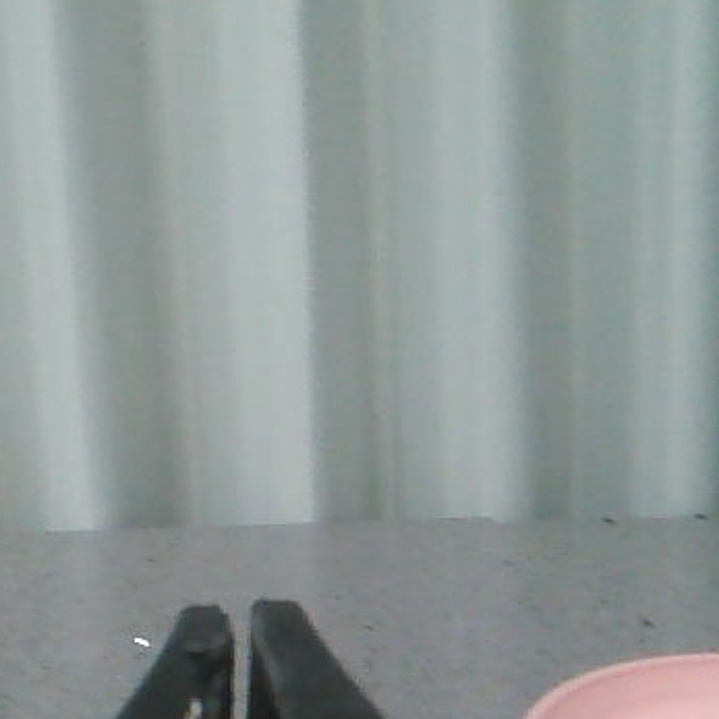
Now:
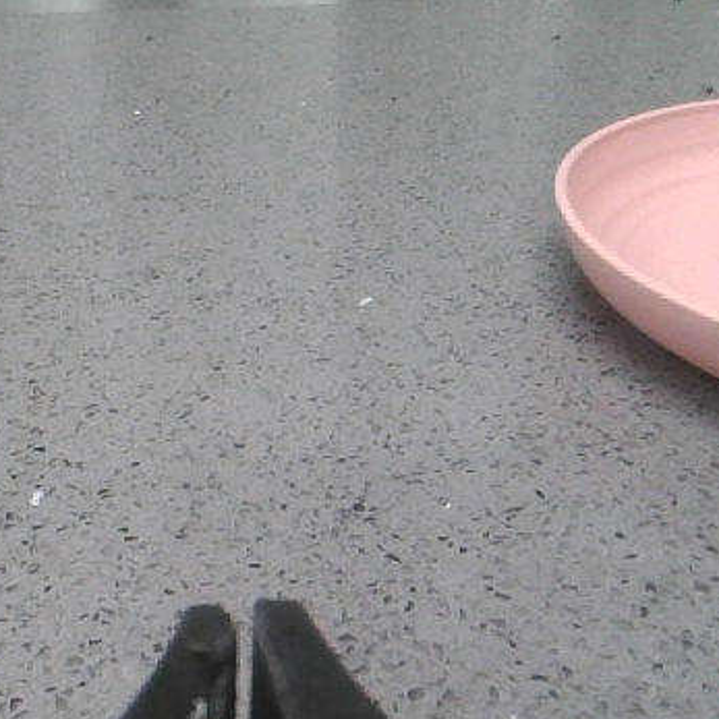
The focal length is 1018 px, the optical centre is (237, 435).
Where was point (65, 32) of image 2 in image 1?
[76, 552]
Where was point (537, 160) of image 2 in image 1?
[503, 702]
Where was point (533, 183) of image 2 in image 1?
out of view
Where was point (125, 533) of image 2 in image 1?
out of view
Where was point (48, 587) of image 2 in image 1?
out of view
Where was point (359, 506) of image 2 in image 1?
out of view
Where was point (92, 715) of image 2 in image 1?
out of view
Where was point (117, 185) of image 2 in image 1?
out of view
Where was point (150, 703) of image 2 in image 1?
on the gripper
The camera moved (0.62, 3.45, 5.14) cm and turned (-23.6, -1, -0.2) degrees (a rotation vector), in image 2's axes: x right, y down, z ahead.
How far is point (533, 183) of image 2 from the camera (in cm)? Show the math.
Match in image 1: out of view, so can't triangulate
Depth by eye ≈ 37.3 cm
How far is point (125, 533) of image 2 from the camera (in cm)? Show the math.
Match in image 1: out of view, so can't triangulate
Depth by eye ≈ 21.4 cm
